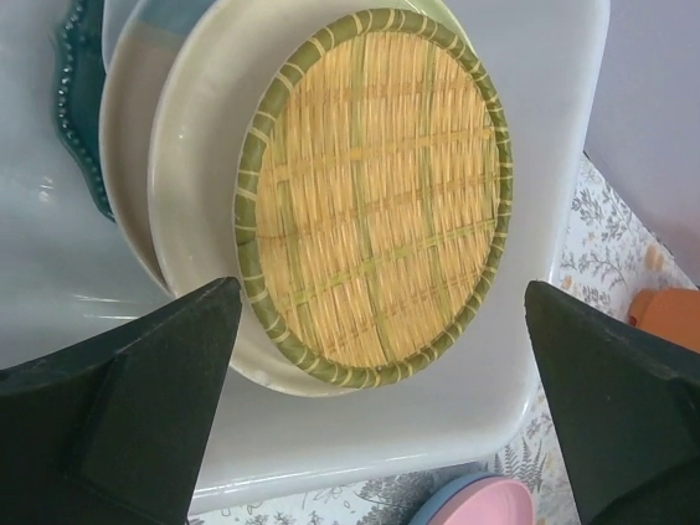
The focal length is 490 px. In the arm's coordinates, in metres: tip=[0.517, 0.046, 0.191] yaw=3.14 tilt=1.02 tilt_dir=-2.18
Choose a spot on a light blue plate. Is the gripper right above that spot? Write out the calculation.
Light blue plate: pixel (452, 488)
Where the gripper would land: (278, 264)
Error right in the image ≈ 0.228 m
Error up in the image ≈ -0.247 m
Image right, in the arm's axes = (cos(yaw), sin(yaw)) = (cos(3.14), sin(3.14)) = (-1.000, 0.002)
Image up, in the arm's axes = (-sin(yaw), cos(yaw)) = (-0.002, -1.000)
Move = error right × image right + error up × image up = 0.228 × (-1.000, 0.002) + (-0.247) × (-0.002, -1.000) = (-0.228, 0.247) m
New position = tip + move = (0.517, 0.046) + (-0.228, 0.247) = (0.289, 0.293) m
Distance to move = √((-0.228)² + 0.247²) = 0.336 m
Lined up (within 0.02 m)? 0.336 ≥ 0.02, so no
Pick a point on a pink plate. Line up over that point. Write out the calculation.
Pink plate: pixel (493, 500)
Where the gripper would land: (278, 264)
Error right in the image ≈ 0.282 m
Error up in the image ≈ -0.281 m
Image right, in the arm's axes = (cos(yaw), sin(yaw)) = (cos(3.14), sin(3.14)) = (-1.000, 0.002)
Image up, in the arm's axes = (-sin(yaw), cos(yaw)) = (-0.002, -1.000)
Move = error right × image right + error up × image up = 0.282 × (-1.000, 0.002) + (-0.281) × (-0.002, -1.000) = (-0.281, 0.282) m
New position = tip + move = (0.517, 0.046) + (-0.281, 0.282) = (0.236, 0.328) m
Distance to move = √((-0.281)² + 0.282²) = 0.398 m
Lined up before the move (within 0.02 m)? 0.398 ≥ 0.02, so no
